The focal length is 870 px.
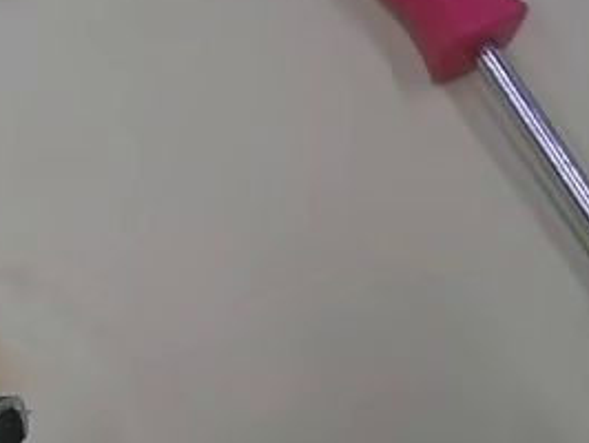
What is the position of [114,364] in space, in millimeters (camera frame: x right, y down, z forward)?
(-33, 26, 154)

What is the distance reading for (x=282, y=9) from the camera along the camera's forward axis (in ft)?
0.607

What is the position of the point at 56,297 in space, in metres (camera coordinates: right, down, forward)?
(-0.044, 0.014, 0.159)

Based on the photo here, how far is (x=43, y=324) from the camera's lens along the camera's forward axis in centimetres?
15.6

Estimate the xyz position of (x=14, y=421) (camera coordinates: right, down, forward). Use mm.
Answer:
(-31, 22, 93)

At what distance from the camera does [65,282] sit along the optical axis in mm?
160

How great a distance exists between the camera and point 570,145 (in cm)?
17.7

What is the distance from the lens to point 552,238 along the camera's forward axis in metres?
0.168

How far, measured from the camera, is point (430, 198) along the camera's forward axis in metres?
0.170

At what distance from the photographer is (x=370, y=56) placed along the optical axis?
18.2 centimetres

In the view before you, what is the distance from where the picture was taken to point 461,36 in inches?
6.84

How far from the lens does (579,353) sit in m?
0.157
